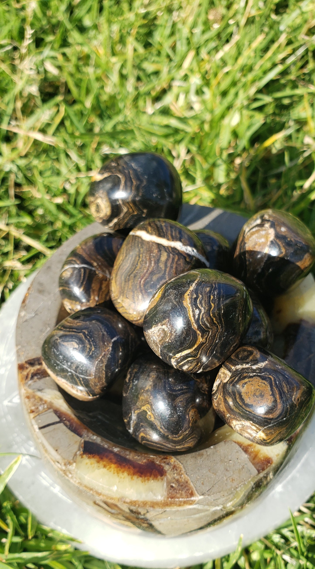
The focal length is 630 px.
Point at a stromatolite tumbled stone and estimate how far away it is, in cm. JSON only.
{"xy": [198, 320], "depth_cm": 15.2}
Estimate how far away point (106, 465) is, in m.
0.157
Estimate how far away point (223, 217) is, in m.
0.209
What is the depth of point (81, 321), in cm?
16.6
